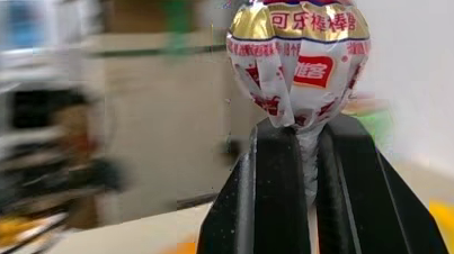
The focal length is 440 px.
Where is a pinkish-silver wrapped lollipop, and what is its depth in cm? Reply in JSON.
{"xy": [301, 60], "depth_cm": 7.8}
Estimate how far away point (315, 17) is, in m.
0.080
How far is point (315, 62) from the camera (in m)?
0.078
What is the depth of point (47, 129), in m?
0.353
